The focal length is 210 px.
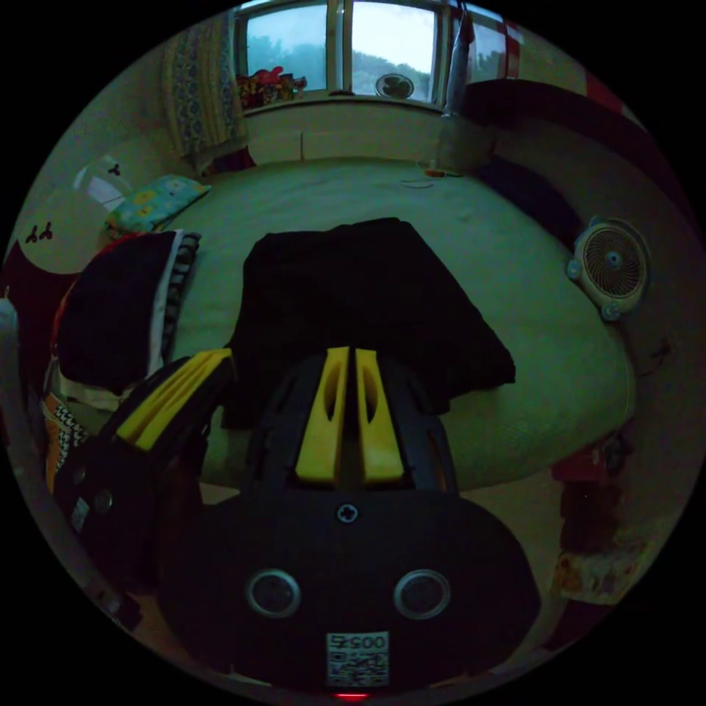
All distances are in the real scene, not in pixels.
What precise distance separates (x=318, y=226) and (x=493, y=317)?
0.53m

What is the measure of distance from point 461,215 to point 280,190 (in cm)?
81.4

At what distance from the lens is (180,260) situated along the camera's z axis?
0.38 meters

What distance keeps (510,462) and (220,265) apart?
0.78 metres

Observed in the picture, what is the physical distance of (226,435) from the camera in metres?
0.28

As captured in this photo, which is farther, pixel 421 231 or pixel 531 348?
pixel 421 231

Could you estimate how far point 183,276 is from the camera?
0.39 m

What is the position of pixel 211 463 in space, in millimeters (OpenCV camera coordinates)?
(-231, 169, 257)

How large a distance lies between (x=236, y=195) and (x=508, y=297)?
4.174 ft

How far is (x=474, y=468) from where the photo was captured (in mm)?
250

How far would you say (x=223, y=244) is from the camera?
20.29 inches

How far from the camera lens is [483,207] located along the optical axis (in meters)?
0.72

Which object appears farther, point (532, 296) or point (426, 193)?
point (426, 193)

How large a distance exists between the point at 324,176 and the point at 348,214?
60.5cm

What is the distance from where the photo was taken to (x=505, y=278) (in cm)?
44.8

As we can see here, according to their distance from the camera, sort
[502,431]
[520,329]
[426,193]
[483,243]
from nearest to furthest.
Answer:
[502,431] < [520,329] < [483,243] < [426,193]

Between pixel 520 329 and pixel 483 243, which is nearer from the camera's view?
pixel 520 329

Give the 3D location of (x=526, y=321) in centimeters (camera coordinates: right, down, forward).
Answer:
(39.8, -8.7, 38.0)

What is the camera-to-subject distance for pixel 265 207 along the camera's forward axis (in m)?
0.64

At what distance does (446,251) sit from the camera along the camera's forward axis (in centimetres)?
48.7

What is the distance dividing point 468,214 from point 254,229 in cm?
80.7

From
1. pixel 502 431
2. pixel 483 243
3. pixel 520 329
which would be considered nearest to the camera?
pixel 502 431

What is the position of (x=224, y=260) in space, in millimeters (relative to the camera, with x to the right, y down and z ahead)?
(-367, -273, 472)
